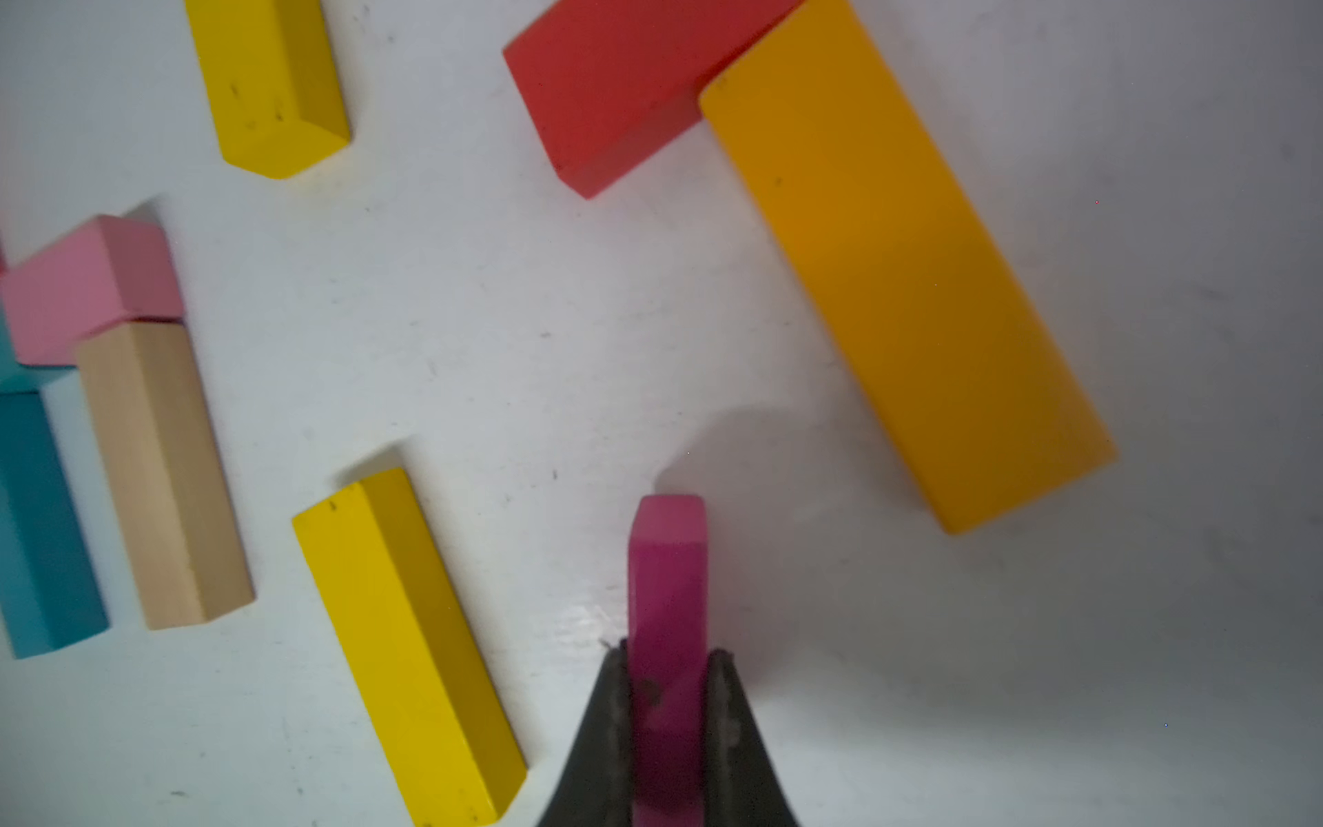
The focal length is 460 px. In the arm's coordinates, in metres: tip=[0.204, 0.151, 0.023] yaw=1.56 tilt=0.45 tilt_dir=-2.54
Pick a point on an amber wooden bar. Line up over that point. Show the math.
Amber wooden bar: pixel (909, 264)
Where the gripper would land: (703, 628)
Offset right in the picture: about 0.038 m
Offset up in the picture: about 0.076 m
Picture right, in the arm's axes = (cos(yaw), sin(yaw)) = (cos(1.56), sin(1.56)) = (0.011, 1.000)
Picture up, in the arm's axes = (-sin(yaw), cos(yaw)) = (-1.000, 0.011)
Move = offset right * picture right + offset up * picture up = 0.038 * (0.011, 1.000) + 0.076 * (-1.000, 0.011) = (-0.076, 0.039) m
Goal = tip + move = (0.204, 0.151) + (-0.076, 0.039) = (0.128, 0.190) m
Length of the move = sqrt((-0.076)^2 + 0.039^2) = 0.085 m
Lined up before moving (within 0.02 m)? 0.085 >= 0.02, so no
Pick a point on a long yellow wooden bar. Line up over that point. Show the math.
Long yellow wooden bar: pixel (402, 644)
Where the gripper would land: (703, 628)
Offset right in the picture: about -0.076 m
Offset up in the picture: about -0.009 m
Picture right, in the arm's axes = (cos(yaw), sin(yaw)) = (cos(1.56), sin(1.56)) = (0.011, 1.000)
Picture up, in the arm's axes = (-sin(yaw), cos(yaw)) = (-1.000, 0.011)
Move = offset right * picture right + offset up * picture up = -0.076 * (0.011, 1.000) + (-0.009) * (-1.000, 0.011) = (0.008, -0.076) m
Goal = tip + move = (0.204, 0.151) + (0.008, -0.076) = (0.212, 0.075) m
Length of the move = sqrt(0.008^2 + (-0.076)^2) = 0.076 m
Lined up before moving (within 0.02 m)? 0.076 >= 0.02, so no
